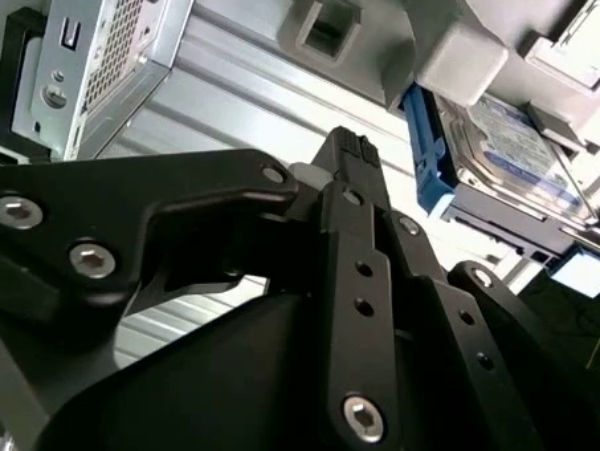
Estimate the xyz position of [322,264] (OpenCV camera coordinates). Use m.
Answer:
(0.004, 0.007, 0.097)

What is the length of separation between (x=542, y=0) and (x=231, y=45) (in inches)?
7.97

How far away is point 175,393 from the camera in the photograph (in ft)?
0.218

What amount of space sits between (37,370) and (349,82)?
0.321 m

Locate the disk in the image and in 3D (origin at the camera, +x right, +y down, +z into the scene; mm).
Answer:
(507, 151), at (111, -39, 273)

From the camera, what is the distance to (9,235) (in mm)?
70

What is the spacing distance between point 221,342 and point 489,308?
6.2cm

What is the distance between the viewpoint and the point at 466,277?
0.117 meters

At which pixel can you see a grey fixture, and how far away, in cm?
(450, 43), 19.9 cm

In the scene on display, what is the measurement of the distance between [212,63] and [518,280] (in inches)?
12.27

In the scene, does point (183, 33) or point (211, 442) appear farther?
point (183, 33)

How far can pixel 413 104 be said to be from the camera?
0.998 ft

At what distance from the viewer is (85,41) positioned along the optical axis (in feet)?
0.599

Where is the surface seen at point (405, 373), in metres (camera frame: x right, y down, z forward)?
(0.018, 0.024, 0.088)

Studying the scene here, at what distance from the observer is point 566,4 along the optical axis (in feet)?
1.022

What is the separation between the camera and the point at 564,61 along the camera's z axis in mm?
323

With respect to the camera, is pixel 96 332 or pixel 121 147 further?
pixel 121 147

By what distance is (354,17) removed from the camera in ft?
0.992
